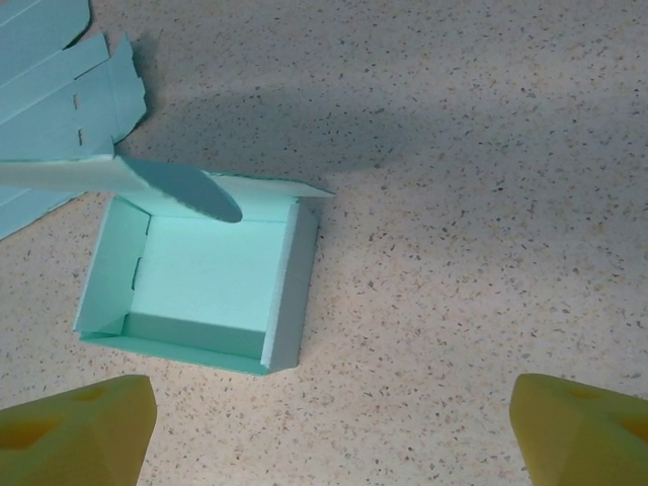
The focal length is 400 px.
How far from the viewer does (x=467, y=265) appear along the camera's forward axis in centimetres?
24.6

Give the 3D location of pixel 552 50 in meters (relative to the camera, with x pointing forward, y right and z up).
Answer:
(0.265, 0.153, 0.133)

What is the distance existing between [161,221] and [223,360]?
13.5cm

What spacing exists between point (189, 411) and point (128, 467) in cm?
20.9

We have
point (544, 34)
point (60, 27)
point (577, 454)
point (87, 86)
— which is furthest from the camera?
point (60, 27)

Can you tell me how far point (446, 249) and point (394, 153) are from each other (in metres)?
0.078

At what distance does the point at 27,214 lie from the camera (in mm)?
370

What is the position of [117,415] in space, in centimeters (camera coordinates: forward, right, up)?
(7.9, -4.2, -3.4)

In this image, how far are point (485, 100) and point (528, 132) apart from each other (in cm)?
3.6

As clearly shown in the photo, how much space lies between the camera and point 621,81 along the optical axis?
0.247 metres

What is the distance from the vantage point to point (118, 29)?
0.402m

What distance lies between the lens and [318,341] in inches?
10.26

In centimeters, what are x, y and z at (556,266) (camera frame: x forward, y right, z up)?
(23.1, 13.6, -1.2)

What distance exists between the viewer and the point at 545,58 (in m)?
0.265

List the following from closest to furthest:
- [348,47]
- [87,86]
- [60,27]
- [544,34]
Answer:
[544,34]
[348,47]
[87,86]
[60,27]

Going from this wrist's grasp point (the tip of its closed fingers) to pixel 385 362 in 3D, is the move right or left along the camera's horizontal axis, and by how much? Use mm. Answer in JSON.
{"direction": "right", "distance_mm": 36}

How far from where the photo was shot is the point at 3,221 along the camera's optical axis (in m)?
0.377

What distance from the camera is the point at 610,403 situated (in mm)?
73

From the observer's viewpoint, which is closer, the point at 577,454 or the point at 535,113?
the point at 577,454

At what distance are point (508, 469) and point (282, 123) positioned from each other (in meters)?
0.275

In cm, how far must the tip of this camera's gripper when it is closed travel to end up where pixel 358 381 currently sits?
16.3

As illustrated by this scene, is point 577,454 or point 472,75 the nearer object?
point 577,454

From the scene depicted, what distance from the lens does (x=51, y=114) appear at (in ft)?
1.302

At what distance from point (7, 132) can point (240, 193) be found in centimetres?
33.7

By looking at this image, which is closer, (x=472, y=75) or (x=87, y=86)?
(x=472, y=75)

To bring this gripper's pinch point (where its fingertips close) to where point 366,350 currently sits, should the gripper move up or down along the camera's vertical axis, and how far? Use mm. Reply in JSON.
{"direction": "down", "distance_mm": 31}

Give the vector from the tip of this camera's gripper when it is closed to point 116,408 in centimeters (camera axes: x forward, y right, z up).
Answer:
(-1.4, -4.3, 0.2)
